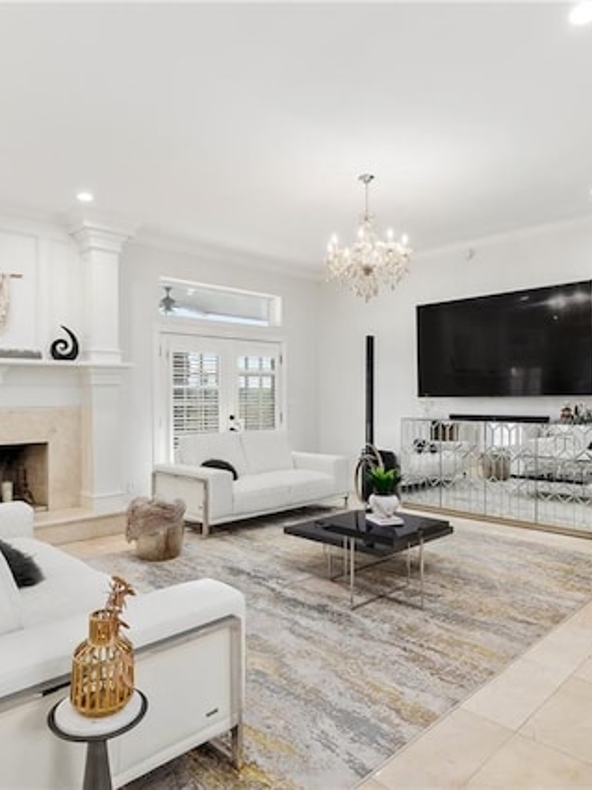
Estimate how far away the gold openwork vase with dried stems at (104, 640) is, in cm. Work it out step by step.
Edge pixels: (112, 576), (111, 715)
Actual span ~ 36.7 cm
Apparent span = sqrt((112 - 111)**2 + (715 - 576)**2) = 139 px
Focal length ~ 560 px
Distance = focal length * actual span / apparent span = 560 * 36.7 / 139 = 147.9 cm
